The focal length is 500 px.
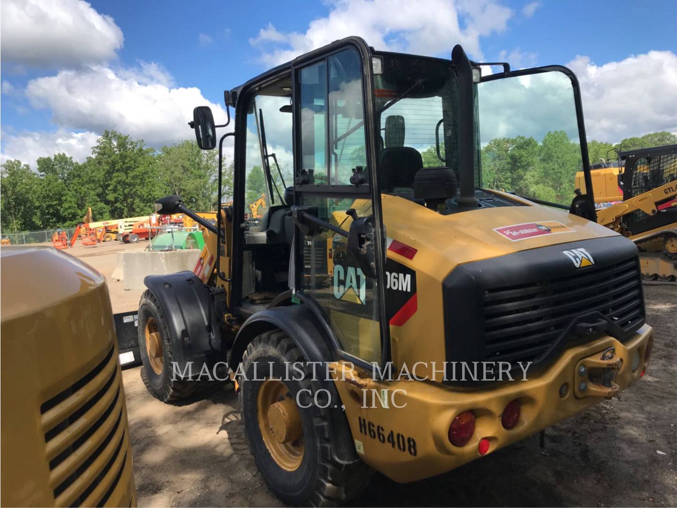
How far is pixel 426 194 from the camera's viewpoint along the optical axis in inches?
106

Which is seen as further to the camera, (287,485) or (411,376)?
(287,485)

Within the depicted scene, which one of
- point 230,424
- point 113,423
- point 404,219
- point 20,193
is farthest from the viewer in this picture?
point 20,193

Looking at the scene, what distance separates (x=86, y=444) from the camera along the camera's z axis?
144cm

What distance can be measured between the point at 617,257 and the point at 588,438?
1744 mm

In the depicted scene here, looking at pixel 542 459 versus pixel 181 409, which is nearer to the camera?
pixel 542 459

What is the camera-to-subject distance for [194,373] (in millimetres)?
4148

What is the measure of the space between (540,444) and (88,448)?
9.46 feet

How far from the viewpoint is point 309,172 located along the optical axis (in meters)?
3.01

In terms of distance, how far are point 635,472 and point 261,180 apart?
11.2ft

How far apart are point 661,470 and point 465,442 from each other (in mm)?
2045

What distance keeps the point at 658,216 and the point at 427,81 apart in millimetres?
9214

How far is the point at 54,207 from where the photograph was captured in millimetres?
50062

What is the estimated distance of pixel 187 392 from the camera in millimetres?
4391

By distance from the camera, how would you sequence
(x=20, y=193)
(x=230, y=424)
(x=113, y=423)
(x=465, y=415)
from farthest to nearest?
(x=20, y=193) > (x=230, y=424) > (x=465, y=415) > (x=113, y=423)

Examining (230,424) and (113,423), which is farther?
(230,424)

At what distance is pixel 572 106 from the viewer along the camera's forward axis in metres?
3.47

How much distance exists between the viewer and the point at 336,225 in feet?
9.04

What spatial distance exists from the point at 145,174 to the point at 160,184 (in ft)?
7.75

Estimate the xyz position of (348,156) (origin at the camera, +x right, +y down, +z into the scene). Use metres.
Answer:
(0.06, -0.53, 2.71)

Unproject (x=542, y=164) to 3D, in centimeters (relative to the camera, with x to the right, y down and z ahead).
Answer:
(152, -67, 369)

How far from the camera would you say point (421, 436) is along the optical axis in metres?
2.22

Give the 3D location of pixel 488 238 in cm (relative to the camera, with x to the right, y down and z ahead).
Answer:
(75, -8, 247)
